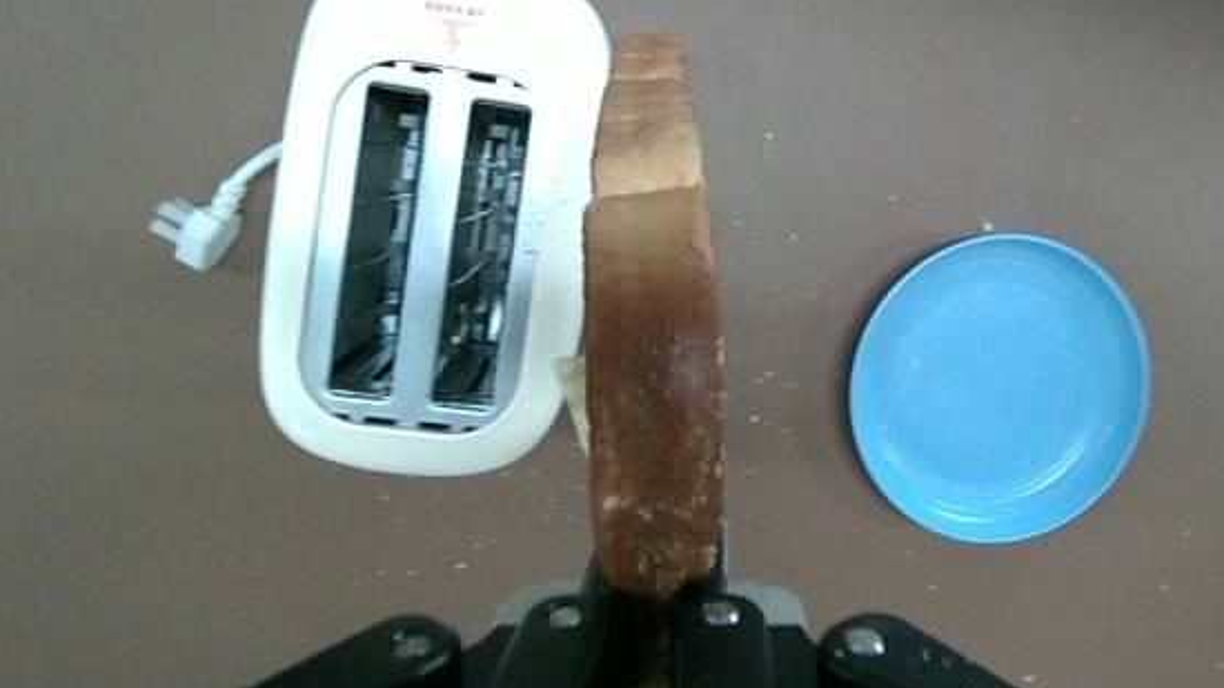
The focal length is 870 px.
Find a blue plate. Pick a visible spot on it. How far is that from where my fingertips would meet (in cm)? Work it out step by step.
Where the fingertips would meet: at (663, 547), depth: about 16.4 cm
Blue plate: at (1000, 388), depth: about 56.1 cm
Forward = object depth - fingertip depth = 56.1 - 16.4 = 39.7 cm
Right of the fingertips: about 19.5 cm
Down from the fingertips: about 4.7 cm
Total distance = sqrt(forward^2 + right^2 + down^2) = sqrt(39.7^2 + 19.5^2 + 4.7^2) = 44.5 cm
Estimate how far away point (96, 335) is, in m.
0.484
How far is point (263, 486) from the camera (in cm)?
50.4
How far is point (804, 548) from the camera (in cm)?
55.7
